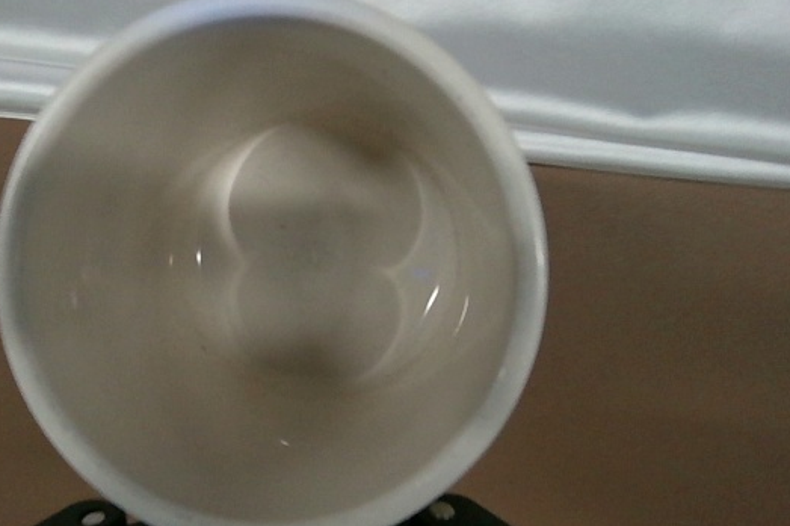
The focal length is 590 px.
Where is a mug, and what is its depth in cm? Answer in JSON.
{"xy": [271, 265], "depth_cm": 18.4}
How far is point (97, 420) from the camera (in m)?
0.11
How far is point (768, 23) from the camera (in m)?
0.21
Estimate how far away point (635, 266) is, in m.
0.23
